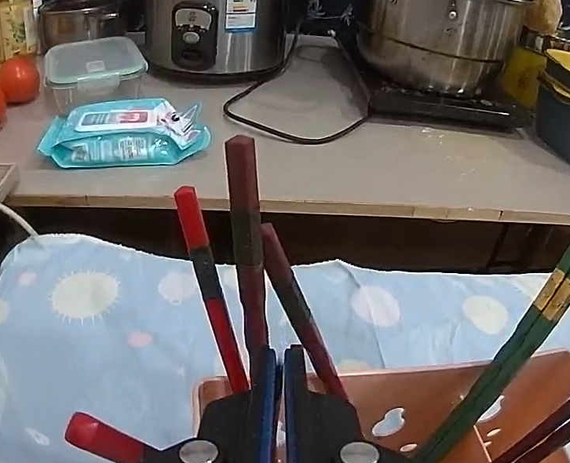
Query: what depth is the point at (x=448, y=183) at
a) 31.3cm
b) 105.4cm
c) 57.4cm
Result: c) 57.4cm
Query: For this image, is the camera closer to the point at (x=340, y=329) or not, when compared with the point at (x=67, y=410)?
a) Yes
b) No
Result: b) No
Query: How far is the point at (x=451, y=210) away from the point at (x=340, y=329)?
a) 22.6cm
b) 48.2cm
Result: a) 22.6cm
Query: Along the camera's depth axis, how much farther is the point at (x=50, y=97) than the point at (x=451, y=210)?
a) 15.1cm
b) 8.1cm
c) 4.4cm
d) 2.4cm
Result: a) 15.1cm
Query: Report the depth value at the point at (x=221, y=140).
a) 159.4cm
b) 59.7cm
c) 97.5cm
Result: b) 59.7cm
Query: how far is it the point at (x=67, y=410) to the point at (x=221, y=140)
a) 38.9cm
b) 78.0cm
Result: a) 38.9cm
